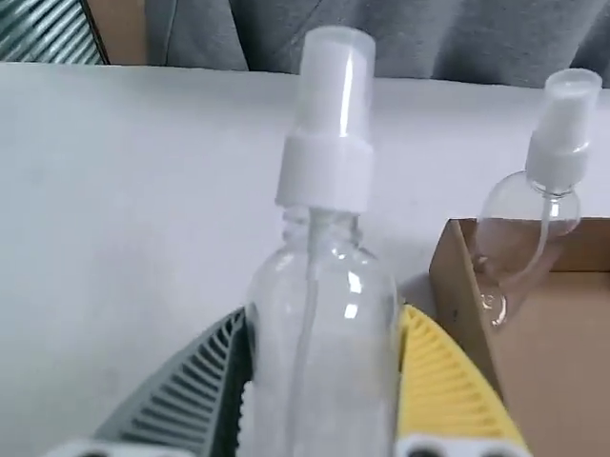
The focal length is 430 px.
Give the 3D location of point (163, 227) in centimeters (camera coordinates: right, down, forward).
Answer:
(-9.7, -0.1, 29.3)

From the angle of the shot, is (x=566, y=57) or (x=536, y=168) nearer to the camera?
(x=536, y=168)

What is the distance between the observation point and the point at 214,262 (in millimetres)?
277

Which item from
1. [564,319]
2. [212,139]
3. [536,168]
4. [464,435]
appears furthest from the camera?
[212,139]

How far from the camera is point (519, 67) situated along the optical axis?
399 millimetres

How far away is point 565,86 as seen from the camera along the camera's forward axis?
15.2cm

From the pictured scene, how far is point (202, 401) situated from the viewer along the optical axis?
10.4 centimetres

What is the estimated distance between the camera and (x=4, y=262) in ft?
0.884

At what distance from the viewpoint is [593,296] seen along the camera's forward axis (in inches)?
10.66

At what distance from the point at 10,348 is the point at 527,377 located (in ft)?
0.928

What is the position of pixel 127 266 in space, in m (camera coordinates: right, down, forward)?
(-0.113, 0.024, 0.272)

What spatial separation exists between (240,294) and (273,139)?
0.484 ft

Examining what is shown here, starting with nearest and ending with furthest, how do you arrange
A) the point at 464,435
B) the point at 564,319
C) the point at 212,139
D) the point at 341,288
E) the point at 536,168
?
the point at 464,435, the point at 341,288, the point at 536,168, the point at 564,319, the point at 212,139

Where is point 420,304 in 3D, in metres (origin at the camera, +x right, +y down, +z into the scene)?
(0.070, 0.047, 0.265)

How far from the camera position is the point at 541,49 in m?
0.382

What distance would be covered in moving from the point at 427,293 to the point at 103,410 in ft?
0.633

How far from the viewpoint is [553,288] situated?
0.895 feet

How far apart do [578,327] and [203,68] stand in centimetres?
37.8

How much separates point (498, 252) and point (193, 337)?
0.169 m

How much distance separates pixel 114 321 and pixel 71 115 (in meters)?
0.207

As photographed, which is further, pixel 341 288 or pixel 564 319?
pixel 564 319

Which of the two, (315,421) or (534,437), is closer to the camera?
(315,421)

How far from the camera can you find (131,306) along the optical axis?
255 mm
